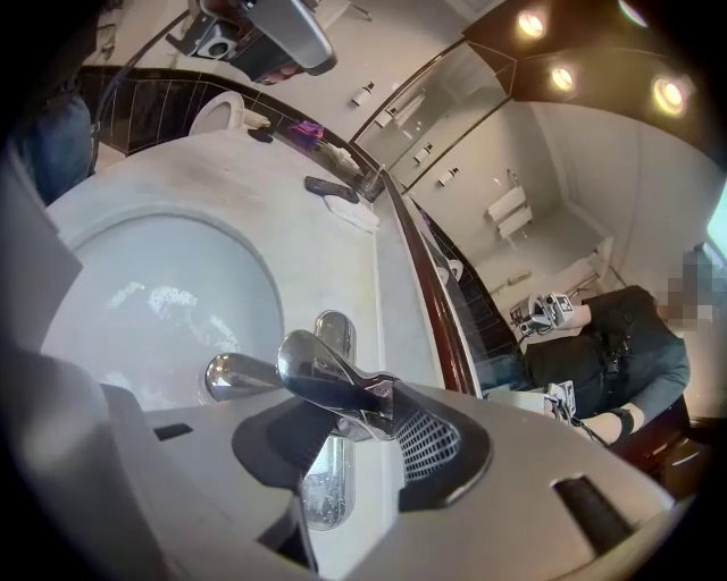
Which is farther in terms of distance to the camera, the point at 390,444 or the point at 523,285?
the point at 523,285

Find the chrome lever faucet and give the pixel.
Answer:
(329, 382)

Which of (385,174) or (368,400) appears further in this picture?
(385,174)

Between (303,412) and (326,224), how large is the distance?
1.262ft

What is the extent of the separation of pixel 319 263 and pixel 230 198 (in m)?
0.205

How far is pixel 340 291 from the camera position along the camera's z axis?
29.5 cm

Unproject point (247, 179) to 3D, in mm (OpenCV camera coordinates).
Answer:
(-249, -239, 282)

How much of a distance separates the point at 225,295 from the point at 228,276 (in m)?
0.028

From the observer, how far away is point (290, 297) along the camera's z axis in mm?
225

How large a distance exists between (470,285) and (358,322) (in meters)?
1.731

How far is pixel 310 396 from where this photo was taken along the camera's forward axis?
7.8cm

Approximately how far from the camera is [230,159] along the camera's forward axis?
10.84 inches

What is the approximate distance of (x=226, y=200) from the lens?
227 millimetres

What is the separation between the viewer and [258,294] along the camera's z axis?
0.644 ft

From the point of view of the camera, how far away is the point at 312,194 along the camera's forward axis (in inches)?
16.52

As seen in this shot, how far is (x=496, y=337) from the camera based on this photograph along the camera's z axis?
1643 millimetres

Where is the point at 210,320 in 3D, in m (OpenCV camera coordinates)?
(-0.162, 0.029, 0.144)

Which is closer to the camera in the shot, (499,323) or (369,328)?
(369,328)
